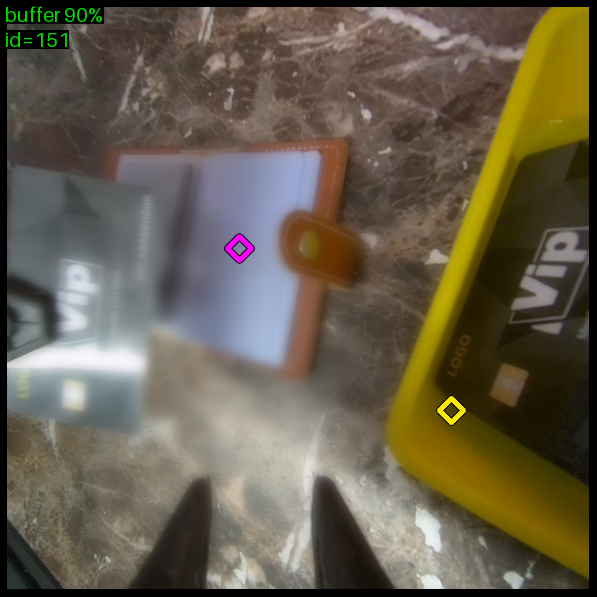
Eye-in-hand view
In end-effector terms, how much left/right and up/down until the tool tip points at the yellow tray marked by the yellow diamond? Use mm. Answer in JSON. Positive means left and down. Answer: {"left_mm": -71, "down_mm": -4}
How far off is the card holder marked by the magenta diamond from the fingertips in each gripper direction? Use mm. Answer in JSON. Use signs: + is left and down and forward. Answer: {"left_mm": 8, "down_mm": -38, "forward_mm": 99}
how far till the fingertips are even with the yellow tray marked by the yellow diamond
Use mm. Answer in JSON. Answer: {"result_mm": 27}
